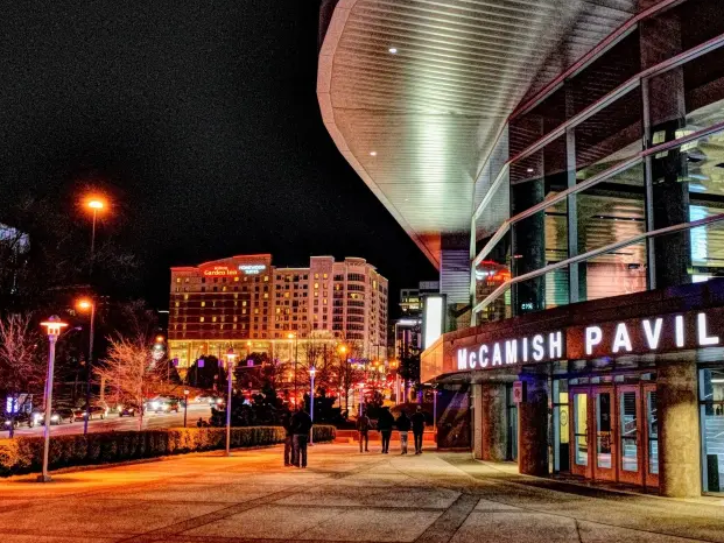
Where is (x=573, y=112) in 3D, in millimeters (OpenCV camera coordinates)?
(5276, -3971, 18803)

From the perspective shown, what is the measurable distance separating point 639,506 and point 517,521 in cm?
295

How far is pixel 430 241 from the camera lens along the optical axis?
128 feet

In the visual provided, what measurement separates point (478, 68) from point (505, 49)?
1113 millimetres

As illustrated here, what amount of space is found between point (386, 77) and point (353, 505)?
434 inches

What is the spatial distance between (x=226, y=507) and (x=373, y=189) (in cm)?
1868

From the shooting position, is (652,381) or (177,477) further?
(177,477)

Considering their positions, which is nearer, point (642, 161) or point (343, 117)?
point (642, 161)

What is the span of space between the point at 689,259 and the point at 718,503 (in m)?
4.56

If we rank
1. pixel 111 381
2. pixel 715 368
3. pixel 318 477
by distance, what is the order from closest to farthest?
pixel 715 368
pixel 318 477
pixel 111 381

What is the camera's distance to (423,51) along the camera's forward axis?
698 inches

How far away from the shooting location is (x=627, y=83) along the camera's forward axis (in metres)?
16.0

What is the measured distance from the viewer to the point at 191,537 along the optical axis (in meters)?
9.56

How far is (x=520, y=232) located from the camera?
20.4 meters

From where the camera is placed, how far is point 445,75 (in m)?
19.0

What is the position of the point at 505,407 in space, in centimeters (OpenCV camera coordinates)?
(452, 428, 2355)

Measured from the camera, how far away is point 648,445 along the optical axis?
50.8 feet

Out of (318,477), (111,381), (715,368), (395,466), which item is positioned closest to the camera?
(715,368)

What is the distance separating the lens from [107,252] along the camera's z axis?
154 ft

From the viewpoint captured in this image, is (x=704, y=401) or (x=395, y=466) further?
(x=395, y=466)

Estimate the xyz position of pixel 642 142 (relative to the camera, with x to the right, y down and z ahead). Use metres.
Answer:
(5.88, -2.69, 15.69)

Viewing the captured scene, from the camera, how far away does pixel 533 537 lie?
9461 mm

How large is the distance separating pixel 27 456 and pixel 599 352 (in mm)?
13896
